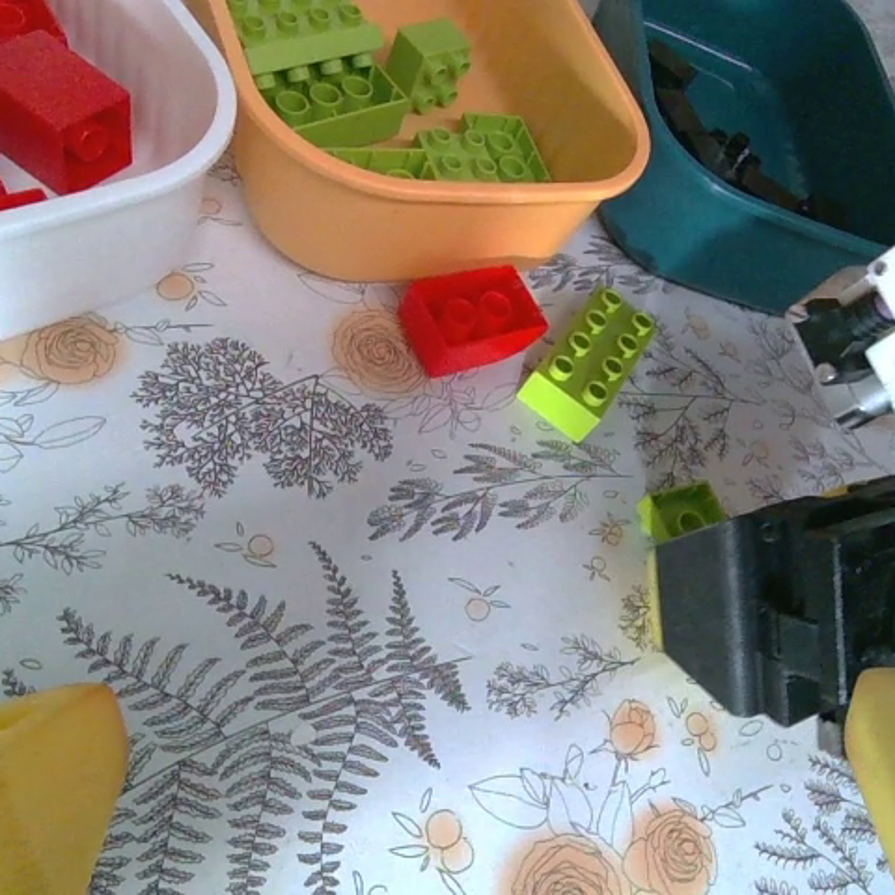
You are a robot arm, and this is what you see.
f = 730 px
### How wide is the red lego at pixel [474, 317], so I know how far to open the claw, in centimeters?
3.6 cm.

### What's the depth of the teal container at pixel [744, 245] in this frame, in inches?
12.5 in.

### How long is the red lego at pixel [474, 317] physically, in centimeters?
5.3 cm.

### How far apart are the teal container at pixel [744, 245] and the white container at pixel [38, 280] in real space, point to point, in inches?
10.7 in.

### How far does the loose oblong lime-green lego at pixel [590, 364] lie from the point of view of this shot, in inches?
11.3 in.

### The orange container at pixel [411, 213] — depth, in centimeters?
24.5 cm.

